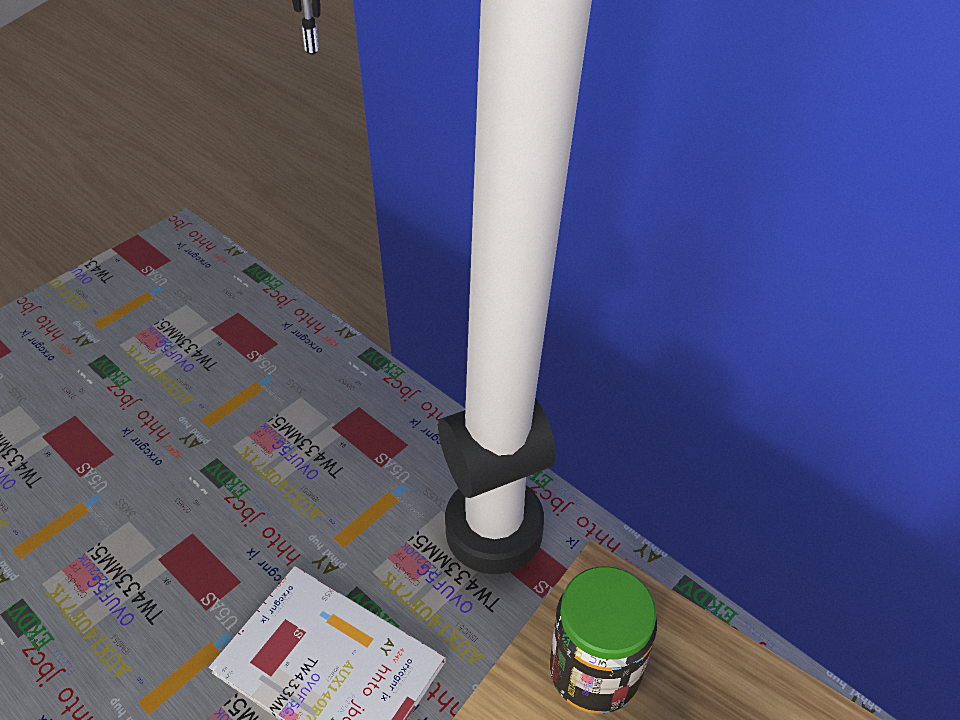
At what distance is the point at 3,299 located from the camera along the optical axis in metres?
2.121

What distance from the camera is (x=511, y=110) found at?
48.3 cm

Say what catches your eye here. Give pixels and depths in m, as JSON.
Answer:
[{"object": "jar", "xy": [602, 639], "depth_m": 0.696}]

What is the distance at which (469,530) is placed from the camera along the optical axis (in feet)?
2.828

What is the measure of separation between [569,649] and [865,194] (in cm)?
55.0

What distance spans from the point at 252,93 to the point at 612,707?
241.2 cm

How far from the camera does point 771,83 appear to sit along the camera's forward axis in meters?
0.914

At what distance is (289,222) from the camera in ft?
7.600

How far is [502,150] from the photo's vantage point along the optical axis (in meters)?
0.506

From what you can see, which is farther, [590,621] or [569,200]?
[569,200]

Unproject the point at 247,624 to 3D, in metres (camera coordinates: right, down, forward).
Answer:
(-0.214, 0.243, 0.821)

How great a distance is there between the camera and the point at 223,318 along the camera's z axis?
1109 mm

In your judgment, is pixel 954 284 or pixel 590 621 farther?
pixel 954 284

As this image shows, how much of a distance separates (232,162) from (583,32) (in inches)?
86.66

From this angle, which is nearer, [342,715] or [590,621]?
[590,621]

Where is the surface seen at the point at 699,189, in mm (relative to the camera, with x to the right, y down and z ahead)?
(260, -202, 1055)

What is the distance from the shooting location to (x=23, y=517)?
0.913m

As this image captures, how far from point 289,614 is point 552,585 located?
0.819 ft
